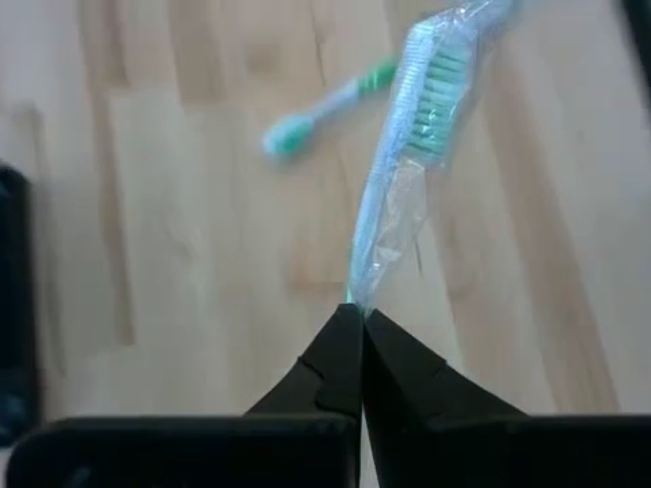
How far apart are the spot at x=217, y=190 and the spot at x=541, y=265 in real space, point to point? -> roughly 22.6 centimeters
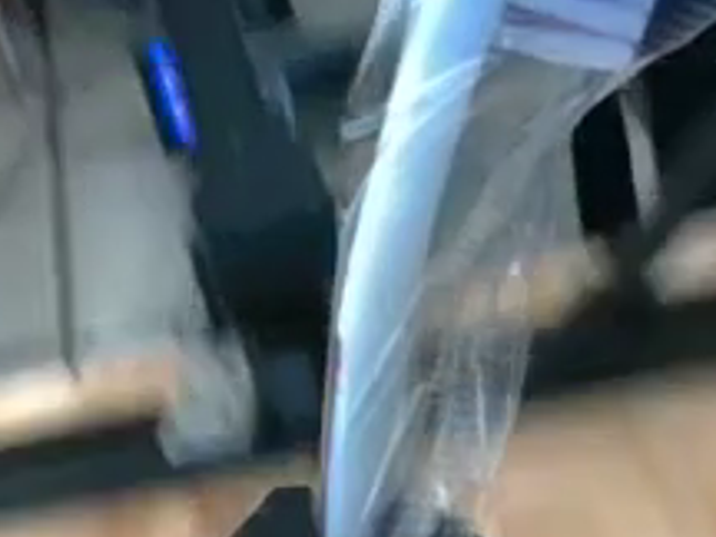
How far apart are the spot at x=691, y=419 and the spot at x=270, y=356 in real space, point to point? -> roughly 22.6 centimeters
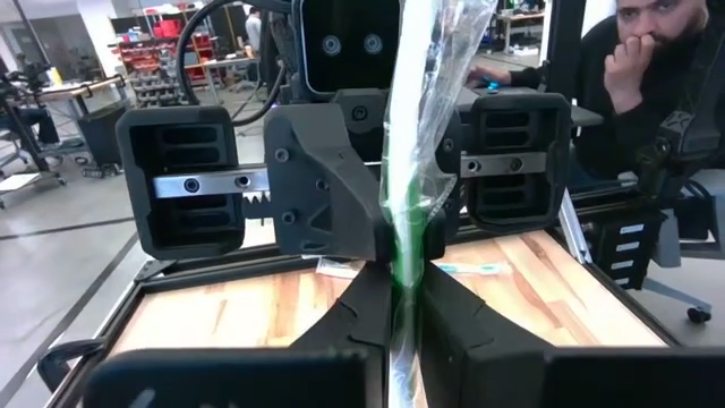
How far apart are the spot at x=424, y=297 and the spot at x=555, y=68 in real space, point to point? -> roughly 55.9 centimeters
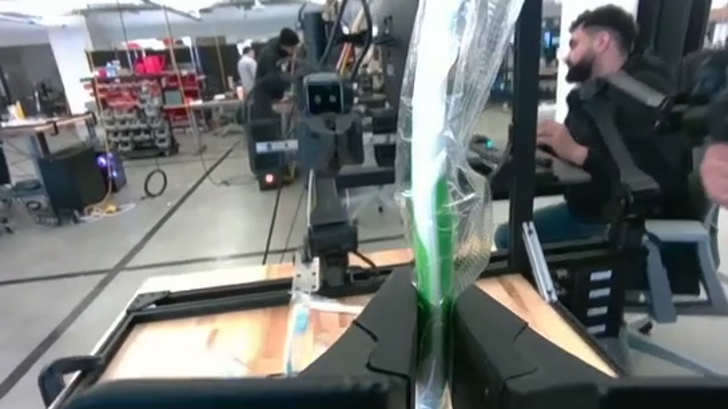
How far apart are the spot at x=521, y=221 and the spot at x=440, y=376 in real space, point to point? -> roughly 76.0 centimeters
